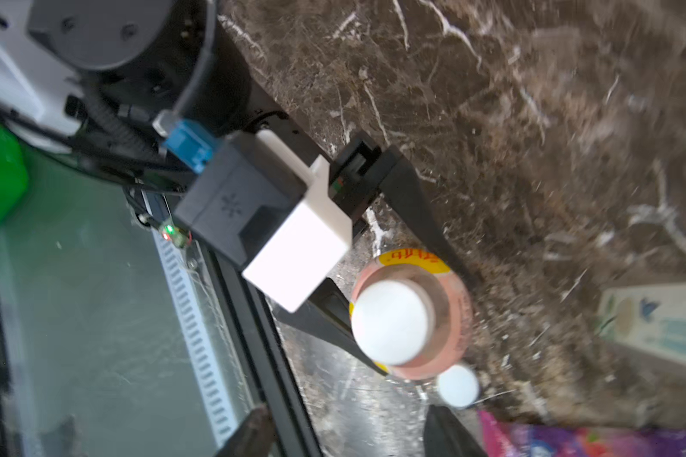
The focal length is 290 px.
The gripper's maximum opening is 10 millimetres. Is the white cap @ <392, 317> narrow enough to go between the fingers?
nope
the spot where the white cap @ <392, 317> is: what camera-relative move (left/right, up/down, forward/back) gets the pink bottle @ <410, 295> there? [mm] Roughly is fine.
6 millimetres to the left, 7 millimetres down, 1 millimetre forward
